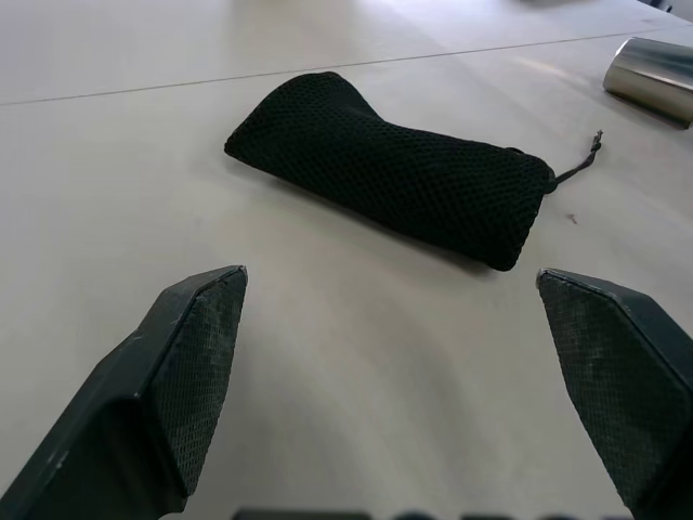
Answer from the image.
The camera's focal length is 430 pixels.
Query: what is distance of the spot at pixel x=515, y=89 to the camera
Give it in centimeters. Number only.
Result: 33
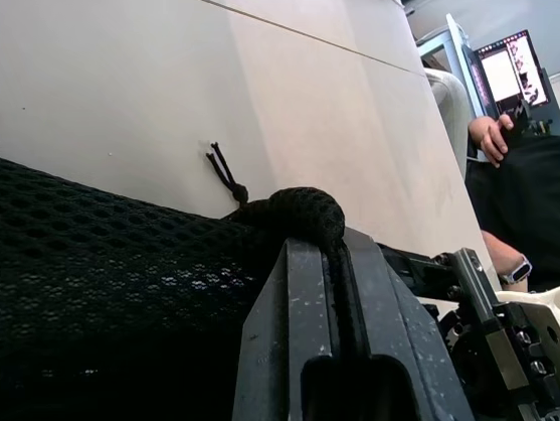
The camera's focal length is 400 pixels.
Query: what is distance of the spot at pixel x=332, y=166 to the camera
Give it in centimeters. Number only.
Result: 28
